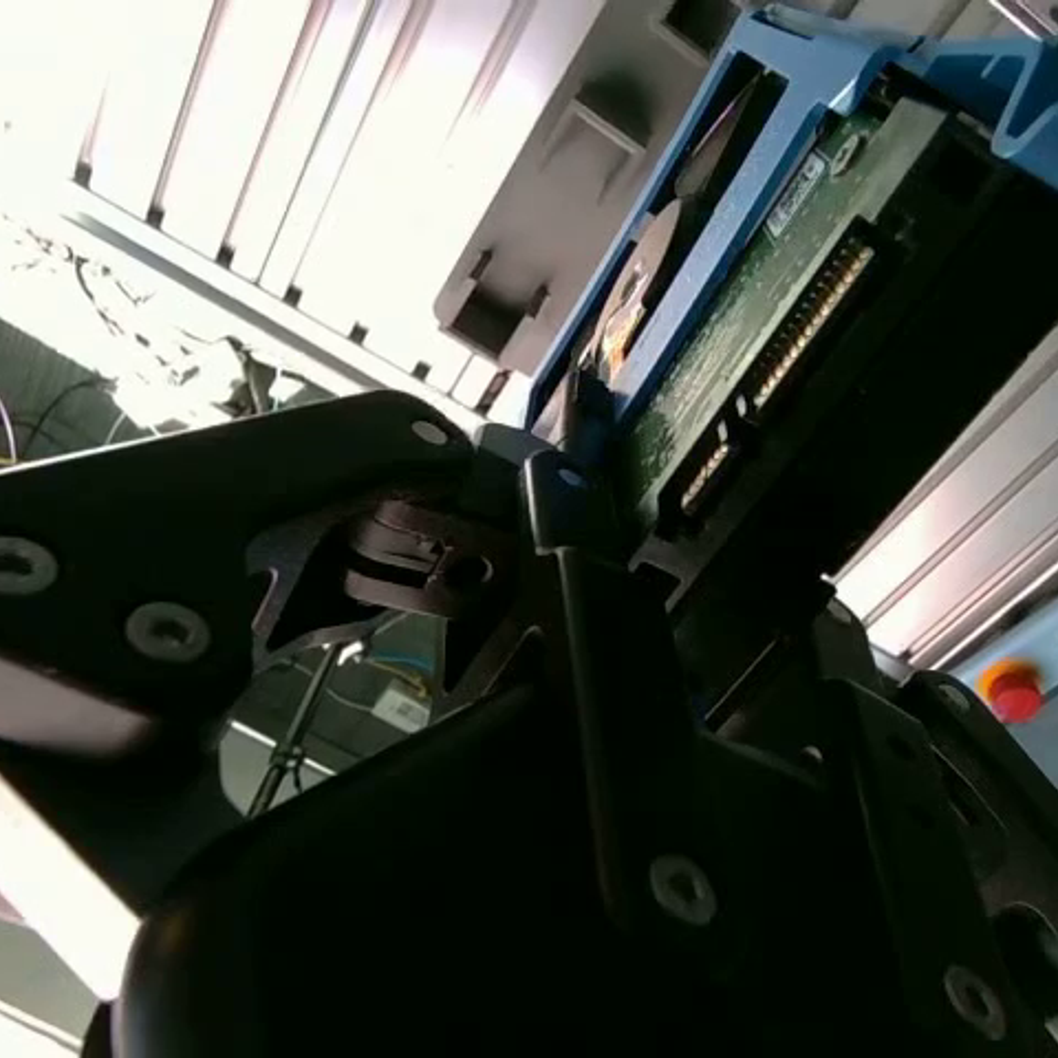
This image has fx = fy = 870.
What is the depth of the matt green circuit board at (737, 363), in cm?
11.1
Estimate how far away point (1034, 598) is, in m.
0.539
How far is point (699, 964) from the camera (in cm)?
6.5
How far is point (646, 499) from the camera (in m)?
0.128
